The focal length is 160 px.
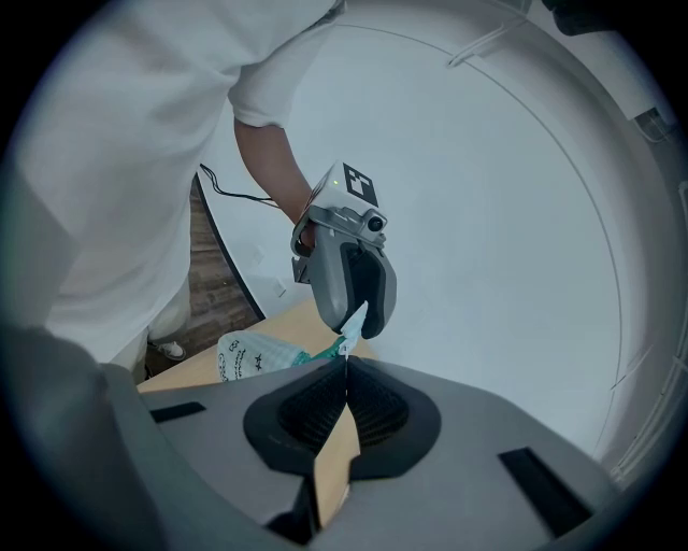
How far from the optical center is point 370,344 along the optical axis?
86.3 cm

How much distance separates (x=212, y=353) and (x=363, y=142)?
992 mm

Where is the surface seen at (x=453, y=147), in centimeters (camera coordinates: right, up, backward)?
(47.1, 57.1, -52.9)

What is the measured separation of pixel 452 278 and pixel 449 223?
0.240 metres

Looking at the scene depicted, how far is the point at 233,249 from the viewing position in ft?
3.874

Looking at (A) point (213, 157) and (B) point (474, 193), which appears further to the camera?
(A) point (213, 157)

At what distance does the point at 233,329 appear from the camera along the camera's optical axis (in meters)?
0.976

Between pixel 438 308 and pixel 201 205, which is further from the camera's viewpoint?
pixel 201 205

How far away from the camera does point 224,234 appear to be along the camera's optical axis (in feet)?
3.967

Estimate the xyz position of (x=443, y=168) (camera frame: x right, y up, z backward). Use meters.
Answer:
(0.422, 0.474, -0.570)

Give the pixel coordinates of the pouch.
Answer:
[257, 355]

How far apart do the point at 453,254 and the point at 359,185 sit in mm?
633

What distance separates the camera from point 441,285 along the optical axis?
0.672m

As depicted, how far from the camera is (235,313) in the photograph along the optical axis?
1.057m

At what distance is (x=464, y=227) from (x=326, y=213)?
68.8 centimetres

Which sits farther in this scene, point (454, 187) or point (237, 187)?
point (237, 187)

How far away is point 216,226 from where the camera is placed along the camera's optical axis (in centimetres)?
125.0

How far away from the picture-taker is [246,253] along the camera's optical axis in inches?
44.01
